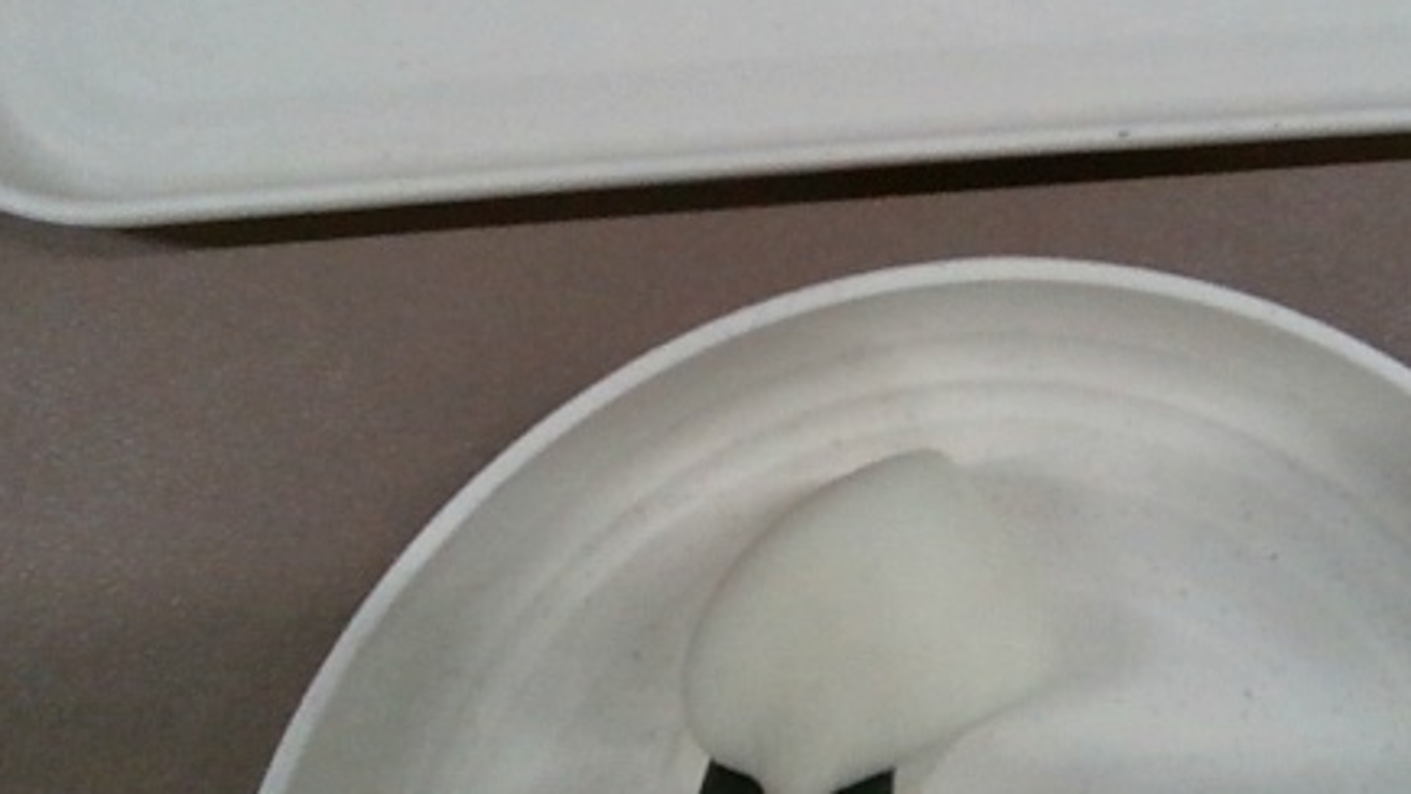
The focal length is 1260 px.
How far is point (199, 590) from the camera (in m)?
0.177
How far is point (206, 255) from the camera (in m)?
0.181
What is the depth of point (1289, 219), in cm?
19.1
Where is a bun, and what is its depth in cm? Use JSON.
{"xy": [863, 642], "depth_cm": 15.4}
